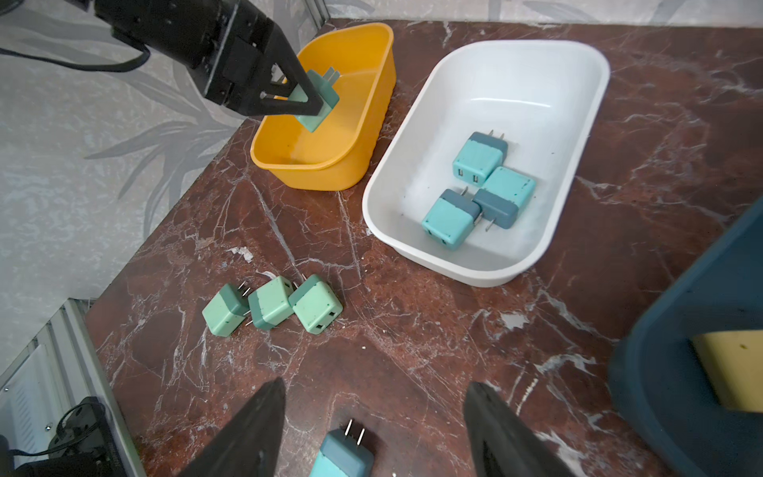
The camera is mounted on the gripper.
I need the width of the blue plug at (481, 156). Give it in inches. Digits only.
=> 1.6
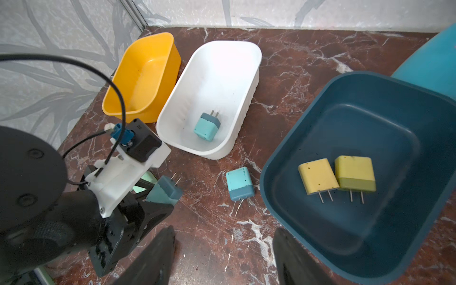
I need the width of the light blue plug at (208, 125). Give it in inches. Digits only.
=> 1.8
